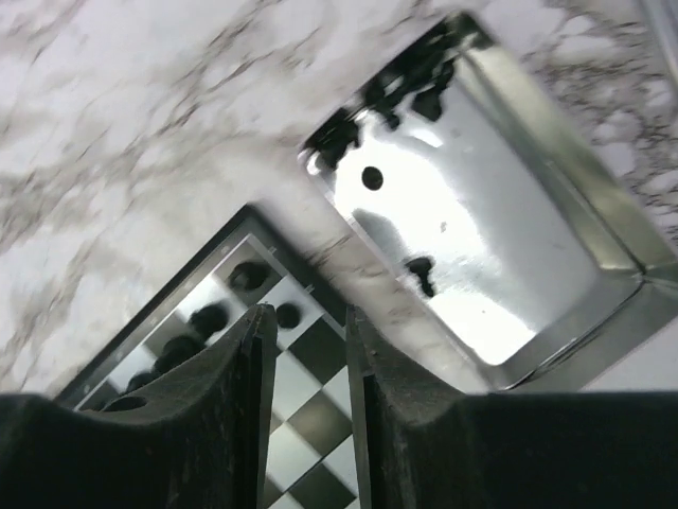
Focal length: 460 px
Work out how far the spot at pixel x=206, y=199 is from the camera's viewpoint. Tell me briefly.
The camera sees the spot at pixel x=206, y=199 at a depth of 11.3in.
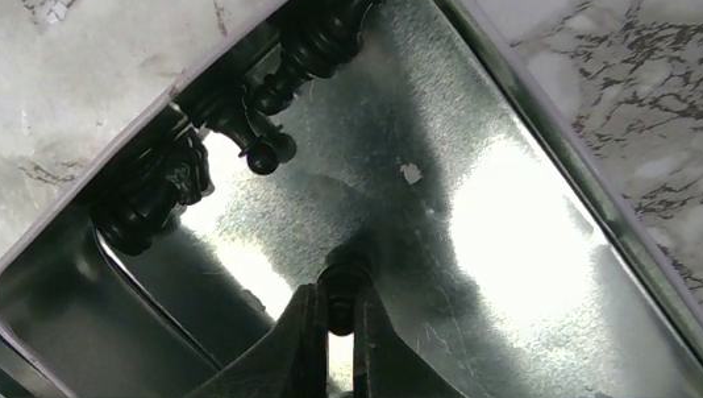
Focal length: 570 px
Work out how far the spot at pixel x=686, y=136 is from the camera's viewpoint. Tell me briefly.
The camera sees the spot at pixel x=686, y=136 at a depth of 5.8in.
